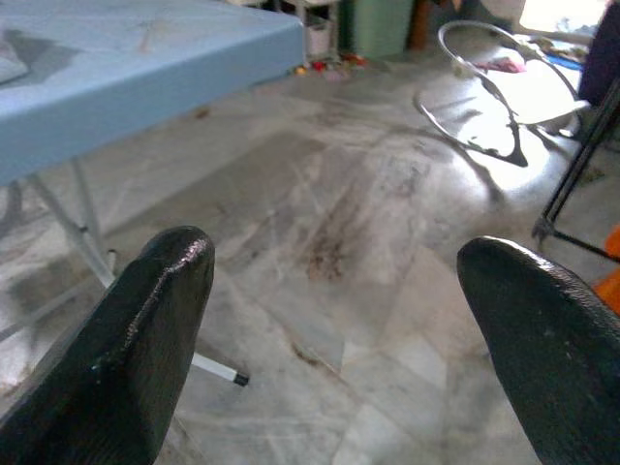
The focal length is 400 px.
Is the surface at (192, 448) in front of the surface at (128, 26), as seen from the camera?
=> No
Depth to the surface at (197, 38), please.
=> 36.0 cm
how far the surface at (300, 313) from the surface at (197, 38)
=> 74.3 cm
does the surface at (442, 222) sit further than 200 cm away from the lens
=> No
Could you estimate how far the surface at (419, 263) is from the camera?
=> 112.0 cm
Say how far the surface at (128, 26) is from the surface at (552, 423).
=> 46.7 cm
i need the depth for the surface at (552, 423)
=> 6.9 cm
